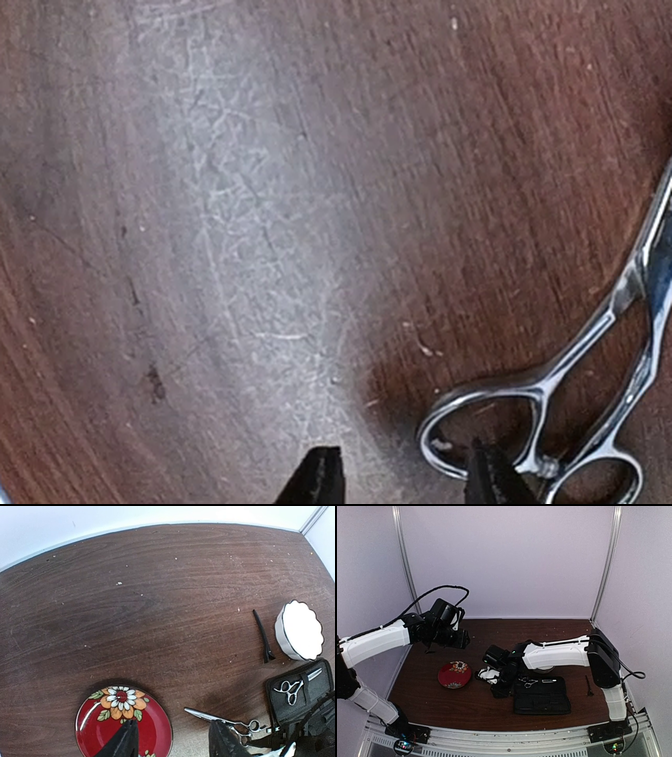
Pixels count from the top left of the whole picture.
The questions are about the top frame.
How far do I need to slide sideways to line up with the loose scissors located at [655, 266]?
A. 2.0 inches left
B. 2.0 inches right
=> B
